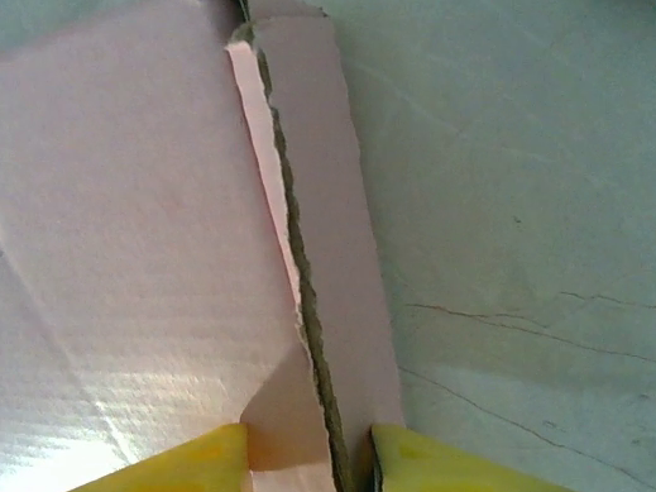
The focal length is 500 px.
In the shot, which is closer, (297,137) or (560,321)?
(297,137)

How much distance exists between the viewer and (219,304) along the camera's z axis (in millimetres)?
81

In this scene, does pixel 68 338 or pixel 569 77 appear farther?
pixel 68 338

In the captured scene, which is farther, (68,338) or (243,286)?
(68,338)

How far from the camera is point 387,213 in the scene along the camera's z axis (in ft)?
0.314

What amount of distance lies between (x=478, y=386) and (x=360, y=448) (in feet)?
0.108

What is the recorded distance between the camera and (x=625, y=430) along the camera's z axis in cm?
9.7

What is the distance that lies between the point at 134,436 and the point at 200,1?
8.6cm

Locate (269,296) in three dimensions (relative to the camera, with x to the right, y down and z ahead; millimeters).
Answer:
(-9, 8, 77)

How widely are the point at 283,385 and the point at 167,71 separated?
0.168 ft

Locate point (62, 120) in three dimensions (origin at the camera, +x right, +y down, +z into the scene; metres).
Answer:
(-0.043, -0.020, 0.079)

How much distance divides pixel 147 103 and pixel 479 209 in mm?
58

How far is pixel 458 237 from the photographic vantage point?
93 mm

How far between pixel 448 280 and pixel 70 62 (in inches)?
2.95

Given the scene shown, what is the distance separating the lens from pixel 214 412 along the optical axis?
9.0cm

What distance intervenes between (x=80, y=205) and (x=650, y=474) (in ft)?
0.393

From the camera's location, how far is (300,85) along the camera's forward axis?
0.072 m

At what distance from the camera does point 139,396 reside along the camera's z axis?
9.7cm

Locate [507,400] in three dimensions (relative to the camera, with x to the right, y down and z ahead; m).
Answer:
(0.037, 0.032, 0.103)

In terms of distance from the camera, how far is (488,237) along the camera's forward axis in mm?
91

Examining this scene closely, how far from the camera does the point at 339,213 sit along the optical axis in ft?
0.265
